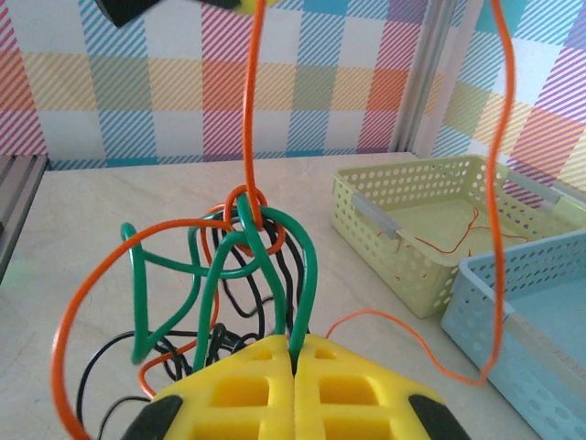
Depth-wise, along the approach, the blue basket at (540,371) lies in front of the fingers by 12.2 cm.
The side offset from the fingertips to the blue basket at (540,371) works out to 18.6 cm to the right.
